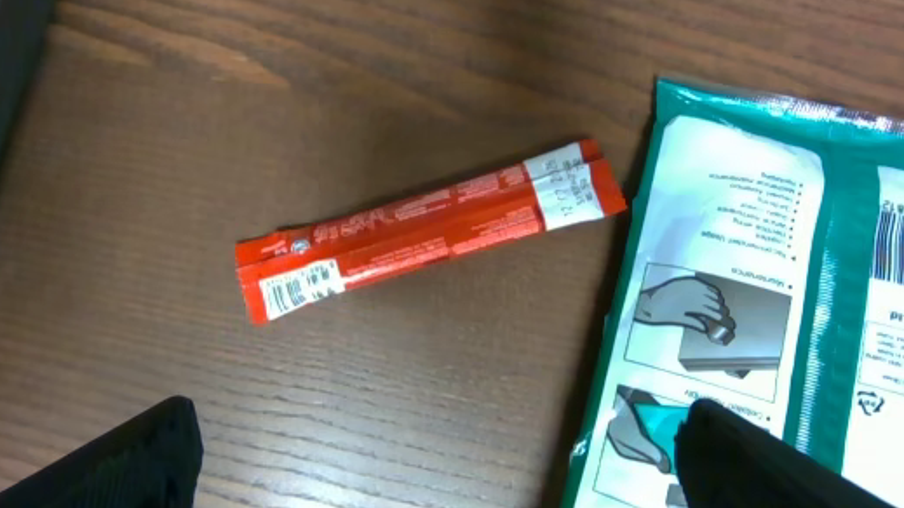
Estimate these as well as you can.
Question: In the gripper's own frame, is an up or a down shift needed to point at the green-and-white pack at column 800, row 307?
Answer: down

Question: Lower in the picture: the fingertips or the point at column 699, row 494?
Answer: the point at column 699, row 494

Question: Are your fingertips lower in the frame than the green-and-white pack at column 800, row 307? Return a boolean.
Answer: true

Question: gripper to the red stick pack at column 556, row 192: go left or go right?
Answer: right

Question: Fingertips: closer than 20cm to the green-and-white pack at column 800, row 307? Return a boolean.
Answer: true

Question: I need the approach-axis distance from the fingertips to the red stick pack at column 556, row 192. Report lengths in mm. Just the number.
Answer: 142

